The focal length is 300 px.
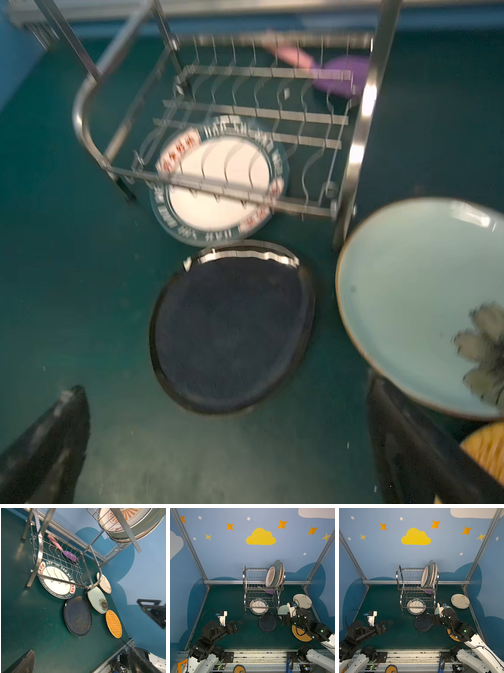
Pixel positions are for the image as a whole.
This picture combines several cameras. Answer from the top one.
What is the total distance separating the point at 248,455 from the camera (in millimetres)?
310

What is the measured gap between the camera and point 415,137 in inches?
15.98

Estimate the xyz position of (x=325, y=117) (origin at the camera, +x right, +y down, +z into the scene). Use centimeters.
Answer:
(10.3, -18.2, 43.1)

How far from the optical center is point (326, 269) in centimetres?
36.2

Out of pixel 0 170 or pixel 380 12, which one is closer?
pixel 380 12

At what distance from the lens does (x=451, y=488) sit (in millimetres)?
73

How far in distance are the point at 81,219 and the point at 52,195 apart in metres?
0.090

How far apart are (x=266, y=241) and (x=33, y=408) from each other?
34.2 cm

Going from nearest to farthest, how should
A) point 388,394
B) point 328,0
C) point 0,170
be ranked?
point 388,394, point 328,0, point 0,170

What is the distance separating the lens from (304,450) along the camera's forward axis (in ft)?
1.003

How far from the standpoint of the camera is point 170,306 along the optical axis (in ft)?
1.182

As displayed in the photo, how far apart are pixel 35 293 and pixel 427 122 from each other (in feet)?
1.911

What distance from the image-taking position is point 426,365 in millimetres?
308

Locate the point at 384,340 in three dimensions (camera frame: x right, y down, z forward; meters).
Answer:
(0.127, 0.079, 0.318)

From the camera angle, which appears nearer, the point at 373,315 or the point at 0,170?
the point at 373,315

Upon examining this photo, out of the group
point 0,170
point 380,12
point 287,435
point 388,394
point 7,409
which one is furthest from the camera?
point 0,170

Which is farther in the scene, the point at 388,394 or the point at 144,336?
the point at 144,336

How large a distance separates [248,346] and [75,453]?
0.255m

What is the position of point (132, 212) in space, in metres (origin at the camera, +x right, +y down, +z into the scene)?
(-0.182, -0.057, 0.432)

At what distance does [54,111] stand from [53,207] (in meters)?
0.233

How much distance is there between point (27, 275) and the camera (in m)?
0.421

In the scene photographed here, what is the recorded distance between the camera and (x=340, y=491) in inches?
11.52

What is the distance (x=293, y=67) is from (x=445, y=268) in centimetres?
35.7
